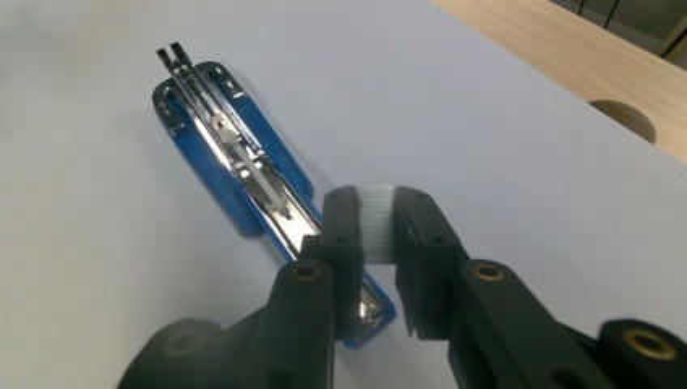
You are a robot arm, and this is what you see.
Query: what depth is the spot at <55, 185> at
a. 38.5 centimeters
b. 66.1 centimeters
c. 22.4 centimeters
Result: c
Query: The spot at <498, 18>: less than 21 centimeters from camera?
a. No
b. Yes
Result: a
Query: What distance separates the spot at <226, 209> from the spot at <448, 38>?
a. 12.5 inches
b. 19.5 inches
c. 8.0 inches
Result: c
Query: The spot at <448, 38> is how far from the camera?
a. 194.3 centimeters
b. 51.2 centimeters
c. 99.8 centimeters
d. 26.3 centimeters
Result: d
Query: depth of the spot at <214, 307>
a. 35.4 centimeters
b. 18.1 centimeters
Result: b
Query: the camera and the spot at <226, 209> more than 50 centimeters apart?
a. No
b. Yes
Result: a
